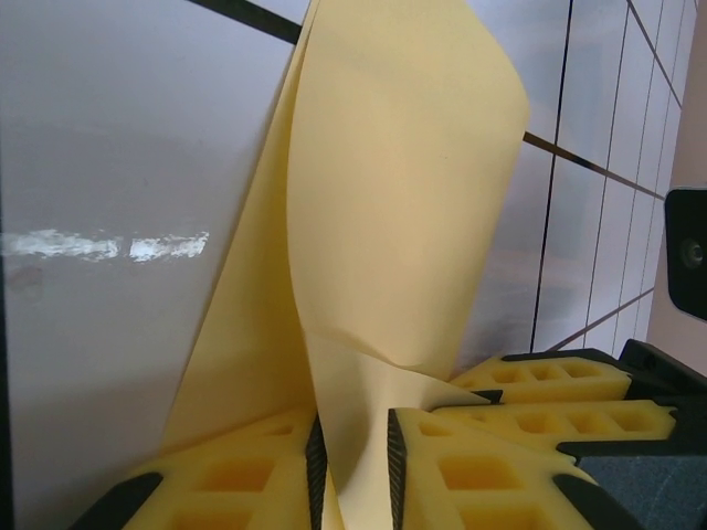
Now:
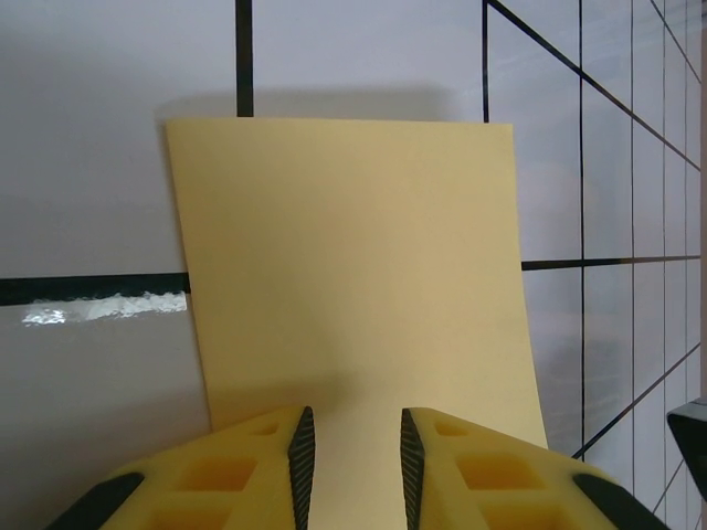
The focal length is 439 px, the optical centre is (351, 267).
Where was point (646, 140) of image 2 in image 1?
[638, 41]
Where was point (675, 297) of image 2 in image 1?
[639, 232]
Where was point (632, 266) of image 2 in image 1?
[604, 182]
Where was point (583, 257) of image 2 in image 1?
[556, 145]
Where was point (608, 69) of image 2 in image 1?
out of view
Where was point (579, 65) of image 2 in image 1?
out of view
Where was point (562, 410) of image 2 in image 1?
[513, 313]
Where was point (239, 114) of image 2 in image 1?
out of view
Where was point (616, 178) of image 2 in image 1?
[603, 68]
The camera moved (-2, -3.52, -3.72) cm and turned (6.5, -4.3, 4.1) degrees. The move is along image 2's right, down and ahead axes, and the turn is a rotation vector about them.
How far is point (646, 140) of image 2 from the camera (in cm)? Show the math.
Same point in image 1: (638, 41)
Lens distortion: small
Corrected for the turn = (638, 41) rotated by (-6.5, 4.3, -4.1) degrees = (655, 71)
Parallax in y = 71 - 140 = -69 px
Pixels from centre = 71 - 267 = -196 px
Depth = (focal length * move down - pixels from centre * move ahead) / parallax = (439 * (-3.52) - (-196) * (-3.72)) / (-69) = (-1545.28 - 729.12) / (-69) = -2274.4 / (-69) = 33.0 cm
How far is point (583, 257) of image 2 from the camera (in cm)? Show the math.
Same point in image 1: (556, 145)
Lens distortion: small
Corrected for the turn = (556, 145) rotated by (-6.5, 4.3, -4.1) degrees = (584, 178)
Parallax in y = 178 - 257 = -79 px
Pixels from centre = 178 - 267 = -89 px
Depth = (focal length * move down - pixels from centre * move ahead) / parallax = (439 * (-3.52) - (-89) * (-3.72)) / (-79) = (-1545.28 - 331.08) / (-79) = -1876.36 / (-79) = 23.8 cm
